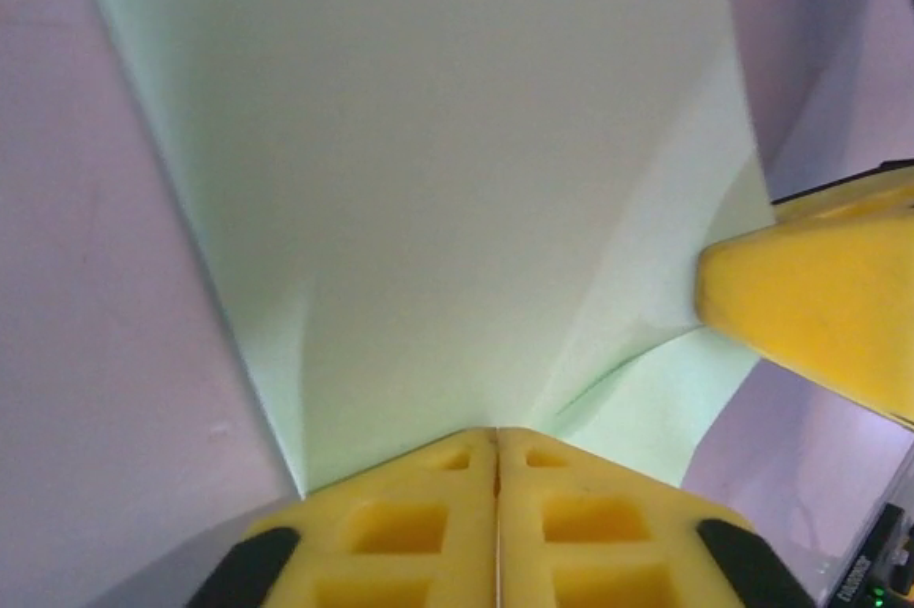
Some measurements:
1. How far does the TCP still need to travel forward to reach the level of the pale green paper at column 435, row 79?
0.9 cm
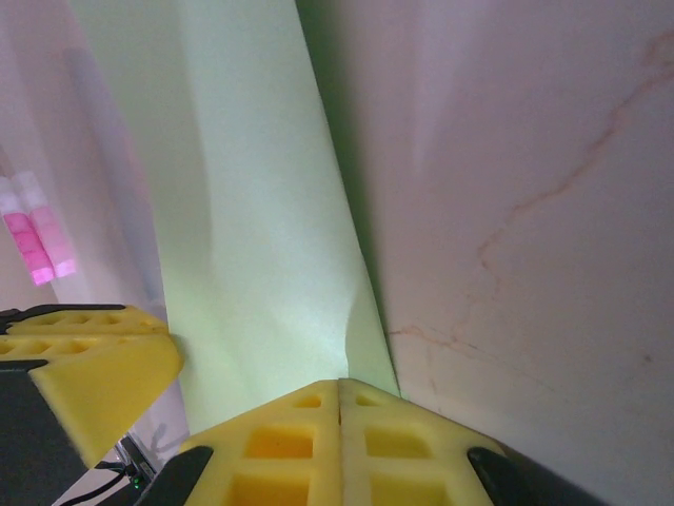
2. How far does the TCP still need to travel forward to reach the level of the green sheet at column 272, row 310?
1.4 cm
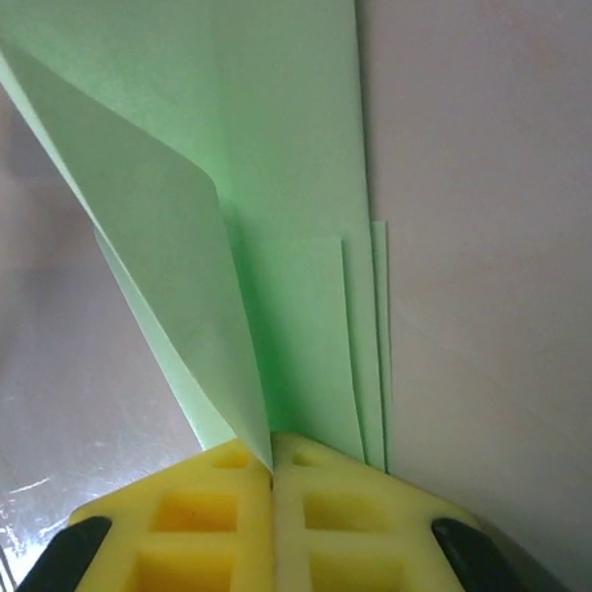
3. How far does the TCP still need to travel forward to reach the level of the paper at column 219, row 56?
3.5 cm
